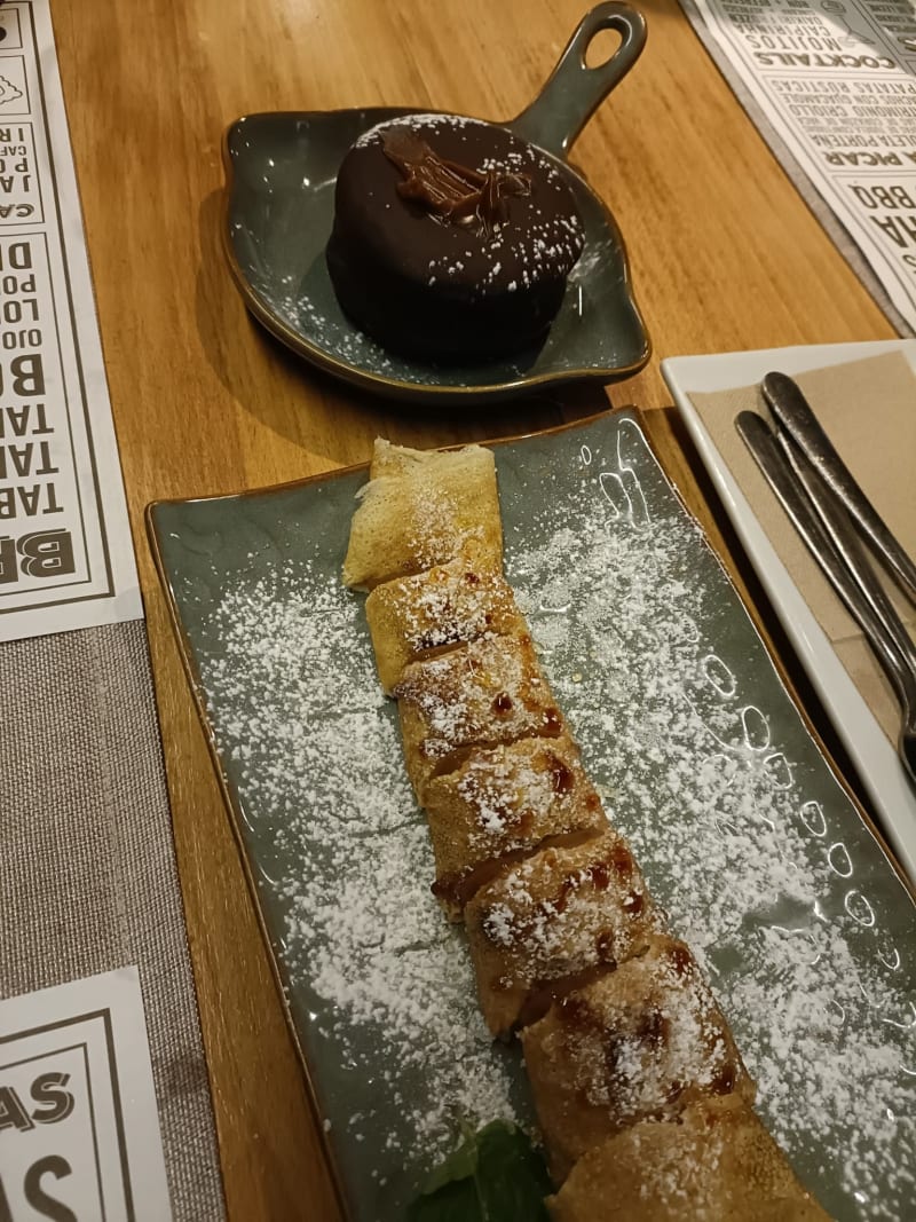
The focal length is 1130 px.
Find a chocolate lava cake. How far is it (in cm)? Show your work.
Position in the image: (452, 237)
Opposite edges: (342, 164), (557, 308)
Span in the image = √((557 − 342)² + (308 − 164)²) = 259 px
Actual span ≈ 7.6 cm
Depth = focal length × actual span / span in the image = 1130 × 7.6 / 259 = 33.2 cm
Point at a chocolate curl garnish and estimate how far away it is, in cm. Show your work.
Position in the image: (451, 183)
Opposite edges: (383, 150), (507, 209)
Span in the image = √((507 − 383)² + (209 − 150)²) = 137 px
Actual span ≈ 4.0 cm
Depth = focal length × actual span / span in the image = 1130 × 4.0 / 137 = 33.0 cm
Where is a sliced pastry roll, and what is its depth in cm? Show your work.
Position in the image: (629, 1051)
Opposite edges: (538, 1117), (710, 992)
Span in the image = √((710 − 538)² + (1117 − 992)²) = 213 px
Actual span ≈ 4.6 cm
Depth = focal length × actual span / span in the image = 1130 × 4.6 / 213 = 24.4 cm
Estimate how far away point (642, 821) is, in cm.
29.5
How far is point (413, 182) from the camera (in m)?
0.324
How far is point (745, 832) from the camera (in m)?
0.296
